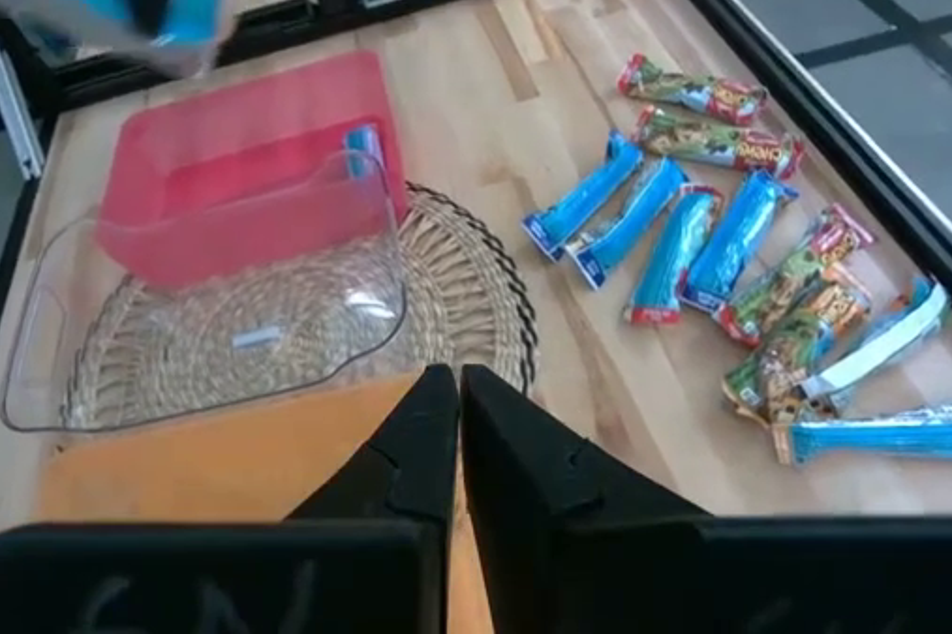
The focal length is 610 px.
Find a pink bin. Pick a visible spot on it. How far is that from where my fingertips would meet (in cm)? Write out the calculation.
Where the fingertips would meet: at (468, 395), depth ≈ 10.9 cm
Pink bin: at (184, 229), depth ≈ 46.4 cm
Ahead = object depth − fingertip depth = 46.4 − 10.9 = 35.5 cm
Right of the fingertips ≈ -18.0 cm
Down from the fingertips ≈ -6.5 cm
Distance = √(ahead² + right² + down²) = √(35.5² + (-18.0)² + (-6.5)²) = 40.3 cm
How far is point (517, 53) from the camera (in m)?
0.630
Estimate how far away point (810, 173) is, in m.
0.470
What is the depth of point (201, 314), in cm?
50.8
